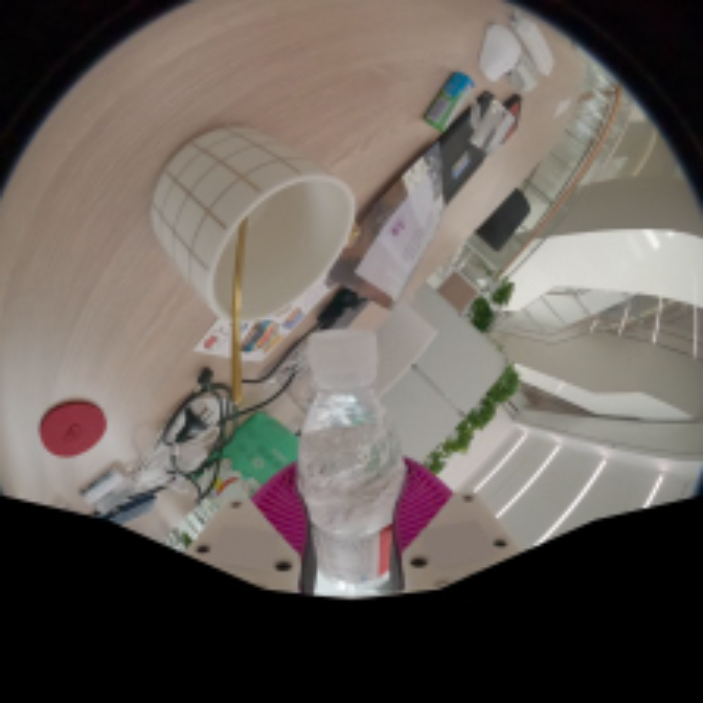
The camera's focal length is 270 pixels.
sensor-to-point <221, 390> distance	13 inches
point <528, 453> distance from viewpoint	232 inches
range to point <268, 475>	18 inches
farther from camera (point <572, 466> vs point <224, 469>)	point <572, 466>
